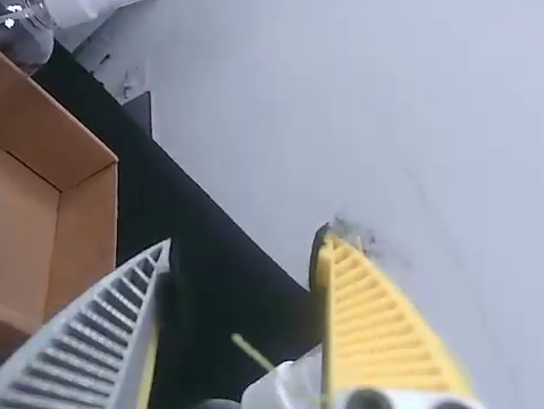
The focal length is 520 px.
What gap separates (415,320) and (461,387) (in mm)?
17

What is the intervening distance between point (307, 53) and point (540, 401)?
0.692m

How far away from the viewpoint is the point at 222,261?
2.002 feet

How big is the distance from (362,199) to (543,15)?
38.4cm

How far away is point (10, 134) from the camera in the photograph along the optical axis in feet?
1.023

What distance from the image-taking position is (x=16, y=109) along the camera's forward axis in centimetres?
30.1

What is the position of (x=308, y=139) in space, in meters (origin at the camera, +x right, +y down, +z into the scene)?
(0.067, -0.120, 0.949)

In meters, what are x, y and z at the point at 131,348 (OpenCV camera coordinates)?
(-0.024, 0.025, 0.089)

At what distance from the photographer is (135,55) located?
4.288ft

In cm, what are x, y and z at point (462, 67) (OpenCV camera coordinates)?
(30.2, -21.8, 83.4)

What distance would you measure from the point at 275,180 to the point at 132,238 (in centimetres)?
53.8

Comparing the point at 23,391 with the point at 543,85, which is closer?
the point at 23,391

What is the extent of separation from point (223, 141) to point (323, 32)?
29.5cm

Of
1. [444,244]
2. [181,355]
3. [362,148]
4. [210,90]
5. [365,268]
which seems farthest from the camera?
[210,90]

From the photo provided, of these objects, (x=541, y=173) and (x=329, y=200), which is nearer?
(x=541, y=173)

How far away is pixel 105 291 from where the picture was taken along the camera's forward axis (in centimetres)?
9.9

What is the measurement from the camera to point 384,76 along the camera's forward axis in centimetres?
90.5

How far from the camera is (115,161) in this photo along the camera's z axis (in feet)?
1.150

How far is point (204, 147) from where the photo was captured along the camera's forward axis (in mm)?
1087

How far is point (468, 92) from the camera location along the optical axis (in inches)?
32.09

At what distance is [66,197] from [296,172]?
2.049 feet

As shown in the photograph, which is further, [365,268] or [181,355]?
[181,355]

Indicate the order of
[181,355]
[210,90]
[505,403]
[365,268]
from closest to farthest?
[365,268]
[181,355]
[505,403]
[210,90]
